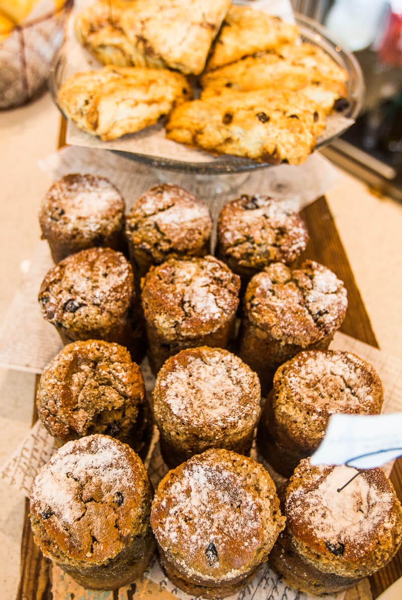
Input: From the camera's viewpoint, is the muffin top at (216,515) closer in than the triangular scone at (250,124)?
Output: yes
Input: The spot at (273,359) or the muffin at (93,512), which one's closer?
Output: the muffin at (93,512)
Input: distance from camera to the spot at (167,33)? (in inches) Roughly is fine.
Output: 21 inches
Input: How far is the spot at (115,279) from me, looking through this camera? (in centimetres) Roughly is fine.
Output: 45 centimetres
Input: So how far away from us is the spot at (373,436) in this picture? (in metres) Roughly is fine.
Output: 0.31 metres
